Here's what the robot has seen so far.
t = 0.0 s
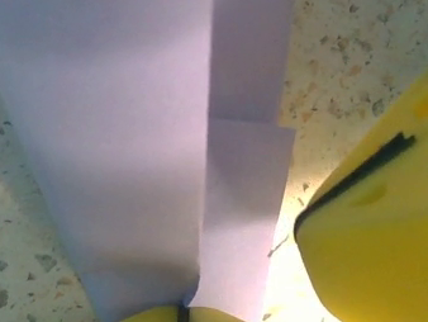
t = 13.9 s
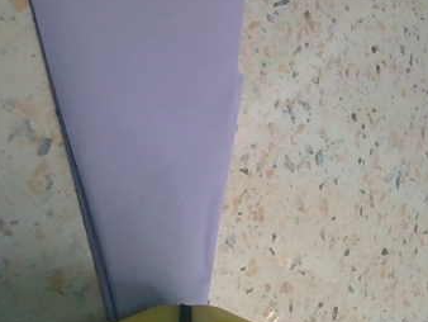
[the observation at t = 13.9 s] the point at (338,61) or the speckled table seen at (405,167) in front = the point at (338,61)
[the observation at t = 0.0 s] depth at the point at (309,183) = 105 millimetres
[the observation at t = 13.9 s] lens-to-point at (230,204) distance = 106 millimetres
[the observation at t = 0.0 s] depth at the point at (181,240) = 92 millimetres
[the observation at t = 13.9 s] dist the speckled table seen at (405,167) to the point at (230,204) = 70 millimetres
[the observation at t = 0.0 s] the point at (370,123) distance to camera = 109 millimetres
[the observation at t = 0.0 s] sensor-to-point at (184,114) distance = 89 millimetres
